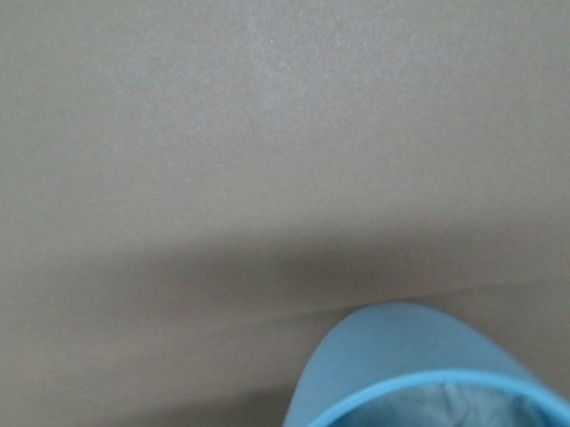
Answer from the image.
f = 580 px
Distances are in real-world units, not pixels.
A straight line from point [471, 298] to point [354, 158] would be 6.8 cm long.
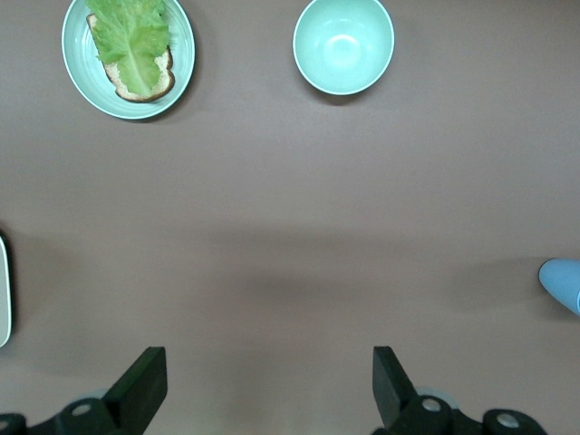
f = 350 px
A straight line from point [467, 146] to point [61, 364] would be 80.3 cm long.
